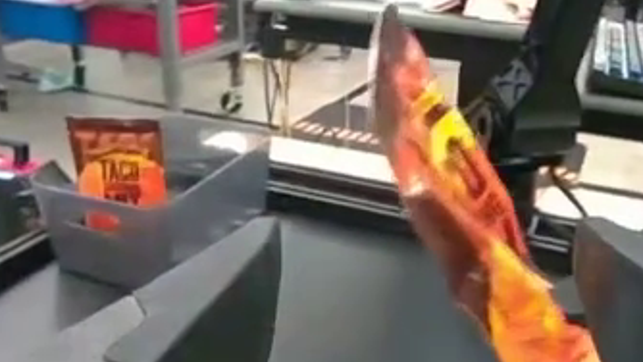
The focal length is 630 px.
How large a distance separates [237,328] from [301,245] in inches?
20.07

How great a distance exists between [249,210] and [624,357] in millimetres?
541

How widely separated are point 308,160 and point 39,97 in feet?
12.269

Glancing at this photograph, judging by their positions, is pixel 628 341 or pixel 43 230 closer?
pixel 628 341

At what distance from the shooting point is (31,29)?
3.545 m

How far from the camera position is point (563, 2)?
42.6cm

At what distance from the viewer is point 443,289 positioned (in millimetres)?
528

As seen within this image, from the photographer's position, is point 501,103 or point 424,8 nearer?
point 501,103

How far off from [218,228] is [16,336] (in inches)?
6.76

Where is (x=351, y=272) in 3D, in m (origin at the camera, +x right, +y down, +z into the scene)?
(0.027, 0.079, 0.552)

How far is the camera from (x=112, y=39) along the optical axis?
333.4 cm

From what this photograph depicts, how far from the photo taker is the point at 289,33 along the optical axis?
42.15 inches

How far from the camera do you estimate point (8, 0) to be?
353.6 cm

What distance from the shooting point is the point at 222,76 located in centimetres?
396.4

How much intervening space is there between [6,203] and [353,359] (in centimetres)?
173.4

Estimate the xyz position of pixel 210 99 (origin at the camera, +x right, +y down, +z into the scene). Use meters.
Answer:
(-0.649, -0.492, 3.758)

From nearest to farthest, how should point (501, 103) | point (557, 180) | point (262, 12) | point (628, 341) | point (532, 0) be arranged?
point (628, 341) < point (501, 103) < point (557, 180) < point (532, 0) < point (262, 12)

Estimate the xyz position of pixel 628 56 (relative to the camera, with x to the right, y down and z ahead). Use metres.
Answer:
(0.478, -0.192, 0.920)

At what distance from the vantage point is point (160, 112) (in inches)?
147.16

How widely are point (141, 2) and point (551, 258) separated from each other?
10.371 feet

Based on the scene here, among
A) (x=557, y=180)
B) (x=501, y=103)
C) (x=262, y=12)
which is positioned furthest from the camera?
(x=262, y=12)

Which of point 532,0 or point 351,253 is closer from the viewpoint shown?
point 351,253

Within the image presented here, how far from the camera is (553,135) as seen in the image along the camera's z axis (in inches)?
19.97
